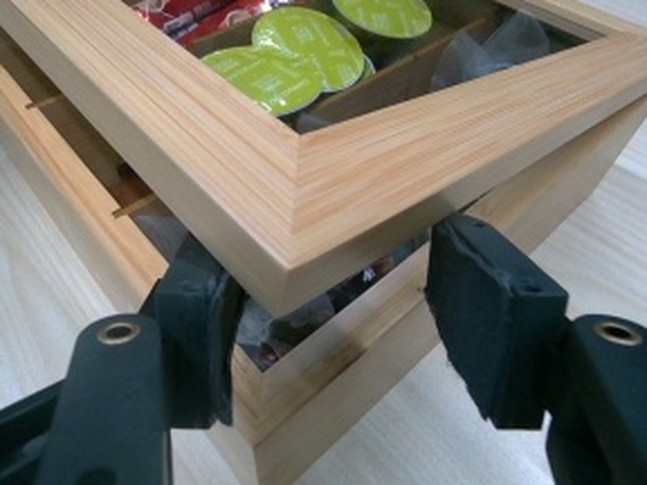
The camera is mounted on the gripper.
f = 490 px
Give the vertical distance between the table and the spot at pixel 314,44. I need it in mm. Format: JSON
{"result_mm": 71}

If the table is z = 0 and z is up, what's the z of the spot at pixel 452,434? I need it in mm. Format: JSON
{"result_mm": 0}

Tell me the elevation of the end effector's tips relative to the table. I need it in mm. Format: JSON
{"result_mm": 99}

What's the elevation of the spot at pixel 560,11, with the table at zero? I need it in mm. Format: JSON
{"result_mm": 87}

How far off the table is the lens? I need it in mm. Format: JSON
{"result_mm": 189}

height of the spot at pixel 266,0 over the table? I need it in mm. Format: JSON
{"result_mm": 75}

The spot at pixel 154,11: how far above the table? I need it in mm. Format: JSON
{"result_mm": 78}

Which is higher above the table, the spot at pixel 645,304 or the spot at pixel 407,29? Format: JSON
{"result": "spot at pixel 407,29"}

